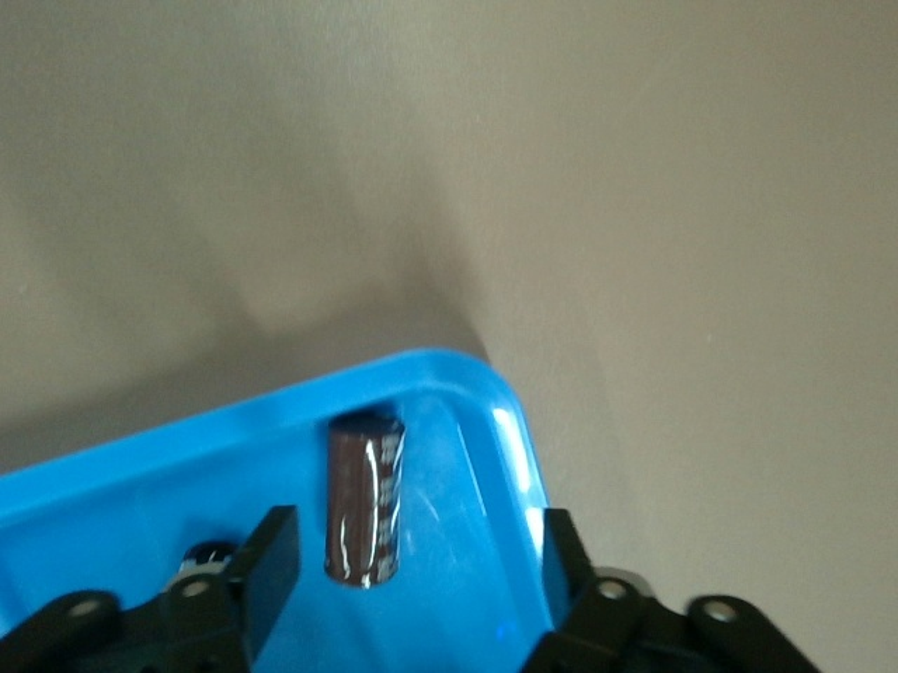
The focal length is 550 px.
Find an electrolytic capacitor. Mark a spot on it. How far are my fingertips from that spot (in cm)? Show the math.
Where the fingertips would meet: at (419, 547), depth ≈ 16.4 cm
Electrolytic capacitor: at (365, 498), depth ≈ 19.8 cm
Ahead = object depth − fingertip depth = 19.8 − 16.4 = 3.4 cm
Right of the fingertips ≈ -2.2 cm
Down from the fingertips ≈ -0.5 cm
Total distance = √(ahead² + right² + down²) = √(3.4² + (-2.2)² + (-0.5)²) = 4.1 cm
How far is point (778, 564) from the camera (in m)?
0.262
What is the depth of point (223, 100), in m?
0.195
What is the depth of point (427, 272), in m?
0.215
